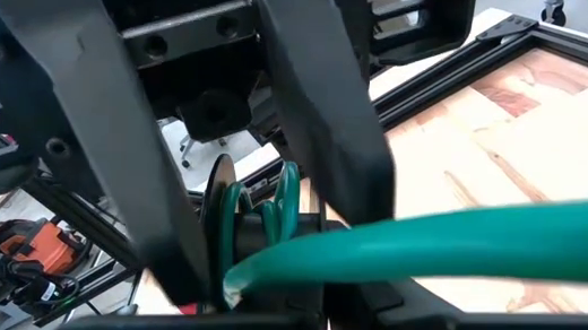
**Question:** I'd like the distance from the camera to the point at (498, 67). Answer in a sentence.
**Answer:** Relative to the camera, the point at (498, 67) sits at a depth of 52.6 cm.

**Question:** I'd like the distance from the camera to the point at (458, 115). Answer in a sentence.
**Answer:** Relative to the camera, the point at (458, 115) sits at a depth of 49.8 cm.

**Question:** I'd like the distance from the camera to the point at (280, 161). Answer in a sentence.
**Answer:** Relative to the camera, the point at (280, 161) sits at a depth of 63.1 cm.

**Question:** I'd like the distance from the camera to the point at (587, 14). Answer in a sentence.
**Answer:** Relative to the camera, the point at (587, 14) sits at a depth of 179.9 cm.

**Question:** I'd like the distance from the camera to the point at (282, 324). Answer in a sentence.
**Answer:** Relative to the camera, the point at (282, 324) sits at a depth of 3.4 cm.

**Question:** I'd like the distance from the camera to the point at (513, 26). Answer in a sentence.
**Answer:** Relative to the camera, the point at (513, 26) sits at a depth of 54.0 cm.

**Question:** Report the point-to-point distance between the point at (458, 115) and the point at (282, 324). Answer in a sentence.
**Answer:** The real-world distance between the point at (458, 115) and the point at (282, 324) is approximately 52.1 cm.

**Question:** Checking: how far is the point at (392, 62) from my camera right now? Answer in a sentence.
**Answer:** The camera is separated from the point at (392, 62) by 13.7 cm.

